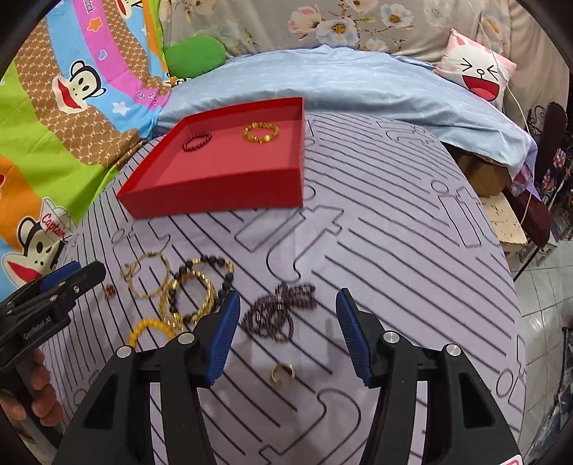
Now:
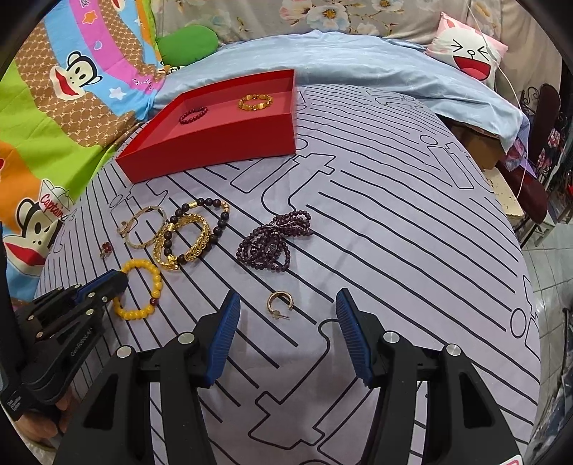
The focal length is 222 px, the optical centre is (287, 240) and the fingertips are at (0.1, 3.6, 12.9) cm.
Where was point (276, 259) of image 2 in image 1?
[280, 330]
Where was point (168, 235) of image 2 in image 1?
[173, 292]
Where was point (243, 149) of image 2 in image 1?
[248, 198]
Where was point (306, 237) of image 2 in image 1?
[310, 308]
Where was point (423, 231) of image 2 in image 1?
[425, 301]
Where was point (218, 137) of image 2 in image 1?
[222, 186]
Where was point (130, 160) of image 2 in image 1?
[130, 198]
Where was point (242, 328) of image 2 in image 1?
[247, 390]
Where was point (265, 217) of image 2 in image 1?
[270, 282]
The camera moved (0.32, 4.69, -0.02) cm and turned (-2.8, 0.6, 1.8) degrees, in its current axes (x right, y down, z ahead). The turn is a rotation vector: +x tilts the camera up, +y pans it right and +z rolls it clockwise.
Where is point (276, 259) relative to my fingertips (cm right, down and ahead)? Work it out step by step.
Same point in image 1: (280, 330)
Lens distortion: too large to triangulate
Depth ≈ 16.5 cm
Right of the camera = (x - centre x) · depth / focal length = (276 - 287) · 16.5 / 222 = -0.8 cm
Down from the camera = (y - centre y) · depth / focal length = (259 - 240) · 16.5 / 222 = 1.4 cm
Offset = (right, down, depth) - fingertips = (-0.8, 1.4, 16.5) - (0.1, 3.6, 12.9) = (-0.9, -2.2, 3.6) cm
If I closed now, would that point be between the fingertips? no
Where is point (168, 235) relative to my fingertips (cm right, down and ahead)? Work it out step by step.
Same point in image 1: (173, 292)
Lens distortion: too large to triangulate
Depth ≈ 18.0 cm
Right of the camera ≈ -10.8 cm
Down from the camera ≈ -0.4 cm
Offset = (right, down, depth) - fingertips = (-10.8, -0.4, 18.0) - (0.1, 3.6, 12.9) = (-10.9, -4.0, 5.1) cm
If I closed now, would that point be between the fingertips? no
